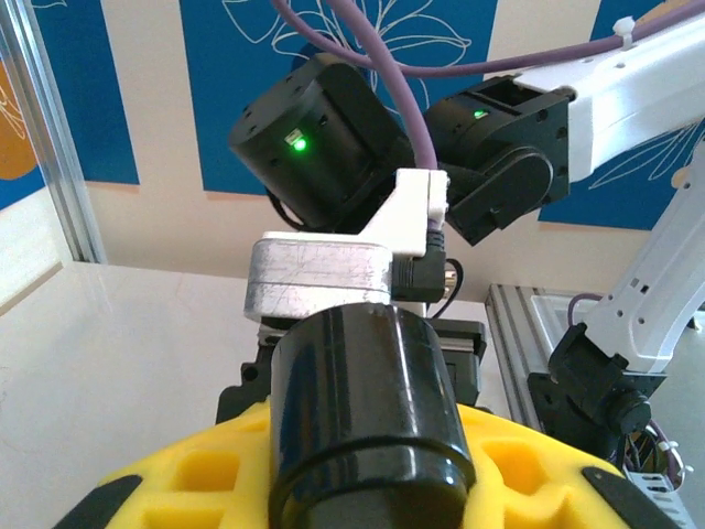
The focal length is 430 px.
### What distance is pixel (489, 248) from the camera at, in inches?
28 inches

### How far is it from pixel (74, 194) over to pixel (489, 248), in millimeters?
698 millimeters

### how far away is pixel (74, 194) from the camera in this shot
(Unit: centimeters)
72 centimeters

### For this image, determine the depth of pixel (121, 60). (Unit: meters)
0.62 meters

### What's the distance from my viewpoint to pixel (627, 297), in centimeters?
37 centimeters

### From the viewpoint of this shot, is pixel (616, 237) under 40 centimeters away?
No

